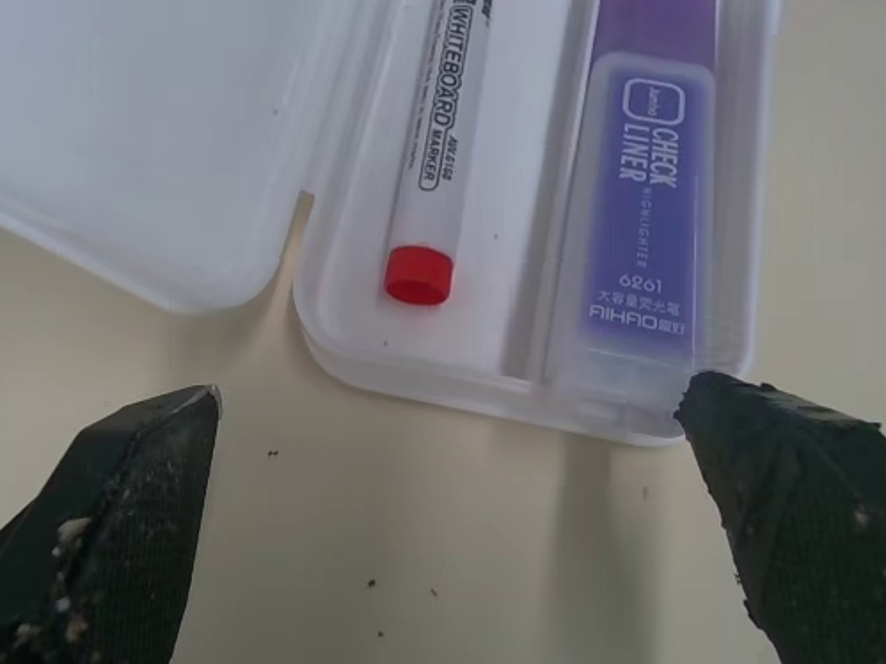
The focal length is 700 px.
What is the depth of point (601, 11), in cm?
15.3
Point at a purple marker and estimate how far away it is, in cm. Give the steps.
Location: (631, 322)
Edges: (576, 167), (713, 187)
Size in the image = sqrt((713 - 576)^2 + (187 - 167)^2) = 138 px
Real size: about 2.6 cm
Depth = focal length * real size / size in the image = 700 * 2.6 / 138 = 13.2 cm
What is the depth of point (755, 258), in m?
0.139
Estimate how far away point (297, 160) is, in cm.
14.2
